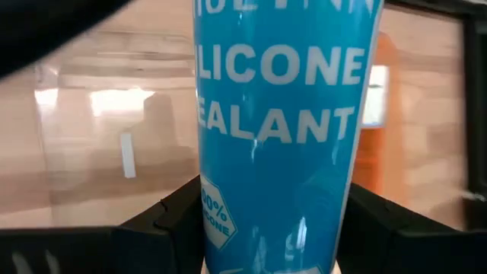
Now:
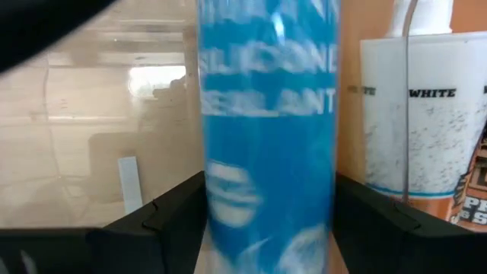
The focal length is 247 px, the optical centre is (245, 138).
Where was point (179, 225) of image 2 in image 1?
on the gripper
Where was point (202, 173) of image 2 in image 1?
on the gripper
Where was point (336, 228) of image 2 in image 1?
on the gripper
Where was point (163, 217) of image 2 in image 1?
on the gripper
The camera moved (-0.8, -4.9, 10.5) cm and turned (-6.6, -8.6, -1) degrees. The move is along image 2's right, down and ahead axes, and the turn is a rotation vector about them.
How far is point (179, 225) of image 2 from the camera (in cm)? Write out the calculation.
In image 1: it moves with the camera, so can't triangulate
Depth ≈ 6.9 cm
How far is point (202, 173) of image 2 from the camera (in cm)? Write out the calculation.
In image 1: it moves with the camera, so can't triangulate
Depth ≈ 10.0 cm
